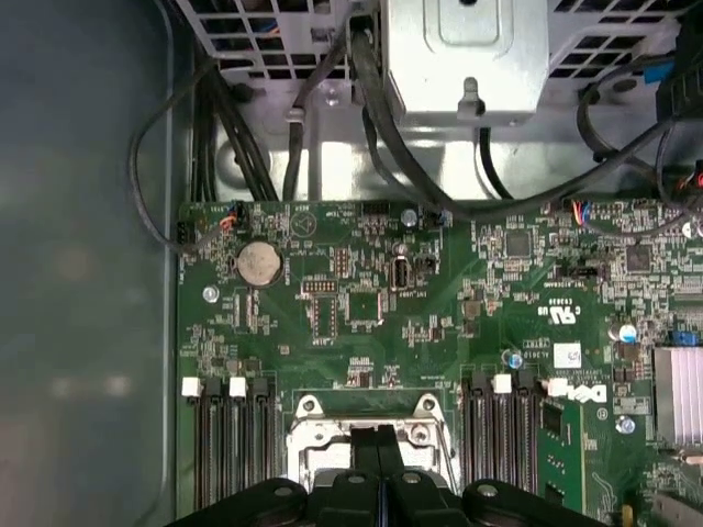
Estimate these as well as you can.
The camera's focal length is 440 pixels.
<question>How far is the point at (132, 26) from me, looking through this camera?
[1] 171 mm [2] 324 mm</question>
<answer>[1] 171 mm</answer>
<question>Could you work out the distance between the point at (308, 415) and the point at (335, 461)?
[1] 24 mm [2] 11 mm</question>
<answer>[1] 24 mm</answer>
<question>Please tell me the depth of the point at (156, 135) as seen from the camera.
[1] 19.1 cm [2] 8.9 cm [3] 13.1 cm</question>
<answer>[1] 19.1 cm</answer>
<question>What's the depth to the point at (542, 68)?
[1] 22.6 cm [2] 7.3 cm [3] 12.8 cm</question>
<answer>[3] 12.8 cm</answer>
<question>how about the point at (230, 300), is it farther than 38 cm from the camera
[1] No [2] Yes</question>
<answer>[1] No</answer>
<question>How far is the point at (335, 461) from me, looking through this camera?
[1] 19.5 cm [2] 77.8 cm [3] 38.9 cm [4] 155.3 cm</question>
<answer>[1] 19.5 cm</answer>
